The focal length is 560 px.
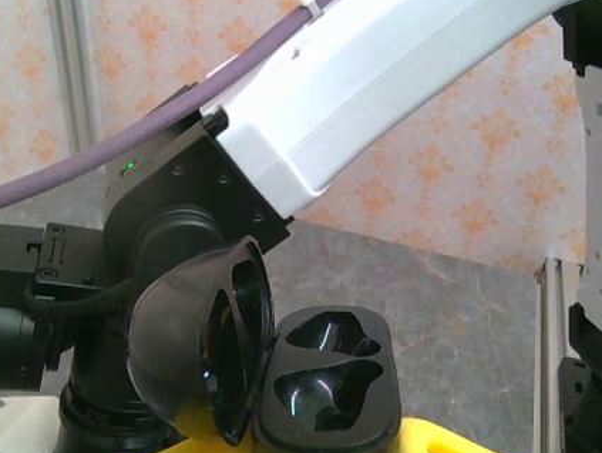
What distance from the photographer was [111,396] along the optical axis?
0.830 ft

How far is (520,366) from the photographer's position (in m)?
0.543

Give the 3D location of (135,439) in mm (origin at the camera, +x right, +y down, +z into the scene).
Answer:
(-77, 100, 262)

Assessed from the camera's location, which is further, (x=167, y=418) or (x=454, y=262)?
(x=454, y=262)

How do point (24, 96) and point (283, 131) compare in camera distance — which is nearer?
point (283, 131)

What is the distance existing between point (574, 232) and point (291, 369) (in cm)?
72.1

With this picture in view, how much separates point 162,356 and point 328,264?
24.52 inches

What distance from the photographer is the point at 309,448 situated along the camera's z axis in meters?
0.065

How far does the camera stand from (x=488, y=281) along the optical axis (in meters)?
0.677

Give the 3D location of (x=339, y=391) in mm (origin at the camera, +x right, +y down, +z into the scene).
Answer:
(6, 24, 82)

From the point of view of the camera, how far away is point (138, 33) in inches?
32.05

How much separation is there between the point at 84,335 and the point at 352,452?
216mm

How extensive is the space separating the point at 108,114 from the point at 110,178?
69.8 centimetres

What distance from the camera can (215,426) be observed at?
67 mm

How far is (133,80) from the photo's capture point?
0.851 m

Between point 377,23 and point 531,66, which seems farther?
point 531,66

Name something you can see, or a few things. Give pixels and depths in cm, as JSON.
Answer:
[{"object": "open glossy black charging case", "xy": [326, 393], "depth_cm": 8.1}]

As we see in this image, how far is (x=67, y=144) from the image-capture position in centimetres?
90.8
